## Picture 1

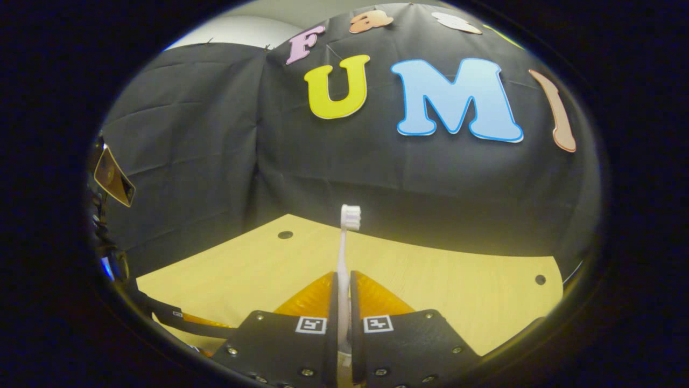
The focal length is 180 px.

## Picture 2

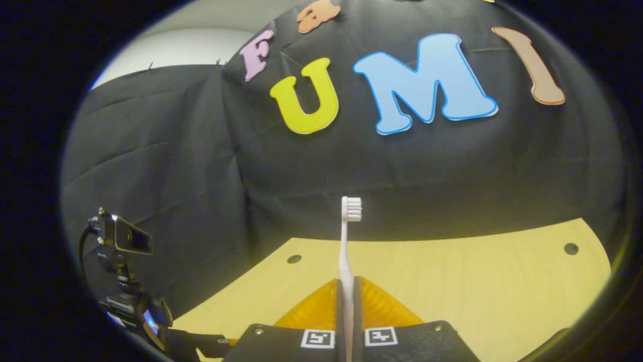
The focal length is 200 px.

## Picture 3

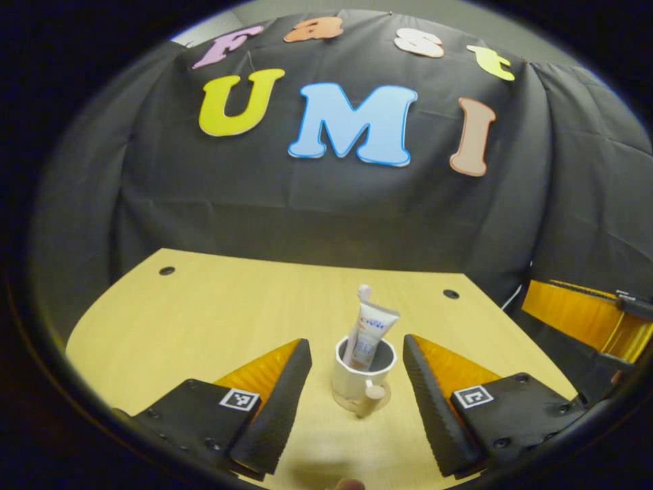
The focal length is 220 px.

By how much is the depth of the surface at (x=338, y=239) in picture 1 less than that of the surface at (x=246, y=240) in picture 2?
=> 50.4 centimetres
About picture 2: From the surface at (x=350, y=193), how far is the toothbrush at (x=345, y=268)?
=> 52.1 centimetres
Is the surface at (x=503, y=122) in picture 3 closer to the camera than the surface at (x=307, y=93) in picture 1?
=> Yes
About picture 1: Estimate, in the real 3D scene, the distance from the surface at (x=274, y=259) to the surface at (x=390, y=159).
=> 45.7 centimetres
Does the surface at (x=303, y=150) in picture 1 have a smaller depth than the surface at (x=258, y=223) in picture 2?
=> Yes
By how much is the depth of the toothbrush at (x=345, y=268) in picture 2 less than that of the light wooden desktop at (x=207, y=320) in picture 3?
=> 27.9 centimetres
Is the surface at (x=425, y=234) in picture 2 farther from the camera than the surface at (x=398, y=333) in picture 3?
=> Yes
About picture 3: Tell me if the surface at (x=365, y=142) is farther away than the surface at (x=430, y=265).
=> No
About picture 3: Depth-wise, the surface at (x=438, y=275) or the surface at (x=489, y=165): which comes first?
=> The surface at (x=489, y=165)
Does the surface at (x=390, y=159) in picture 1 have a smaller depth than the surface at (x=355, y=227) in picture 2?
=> Yes
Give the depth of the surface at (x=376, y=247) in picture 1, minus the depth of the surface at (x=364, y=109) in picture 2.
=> -8.7 centimetres
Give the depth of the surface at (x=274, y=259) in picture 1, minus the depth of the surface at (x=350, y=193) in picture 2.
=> -23.3 centimetres
